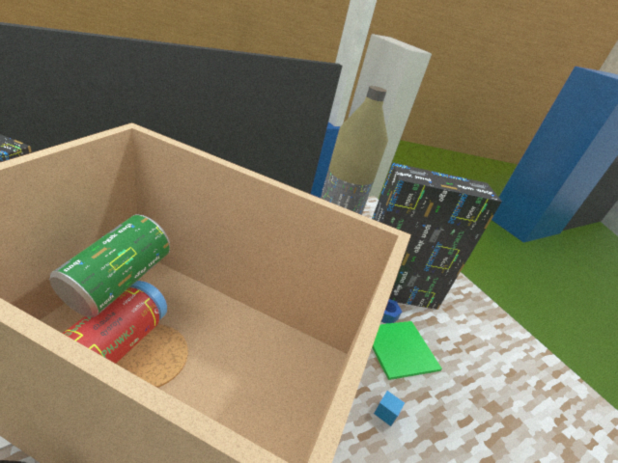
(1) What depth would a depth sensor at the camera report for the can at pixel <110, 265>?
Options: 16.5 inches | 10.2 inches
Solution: 16.5 inches
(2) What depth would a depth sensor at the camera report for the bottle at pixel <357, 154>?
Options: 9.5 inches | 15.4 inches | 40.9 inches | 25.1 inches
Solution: 25.1 inches
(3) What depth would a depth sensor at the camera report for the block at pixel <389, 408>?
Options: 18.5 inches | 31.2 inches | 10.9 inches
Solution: 18.5 inches
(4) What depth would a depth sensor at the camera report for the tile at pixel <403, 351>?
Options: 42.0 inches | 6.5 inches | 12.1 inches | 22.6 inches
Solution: 22.6 inches
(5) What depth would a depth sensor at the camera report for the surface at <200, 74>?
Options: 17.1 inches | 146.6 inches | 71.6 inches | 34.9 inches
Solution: 34.9 inches
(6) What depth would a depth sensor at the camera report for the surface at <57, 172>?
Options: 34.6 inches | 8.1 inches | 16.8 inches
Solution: 16.8 inches
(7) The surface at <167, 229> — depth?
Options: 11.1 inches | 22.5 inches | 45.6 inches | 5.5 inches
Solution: 22.5 inches
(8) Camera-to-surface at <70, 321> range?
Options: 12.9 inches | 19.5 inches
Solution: 19.5 inches
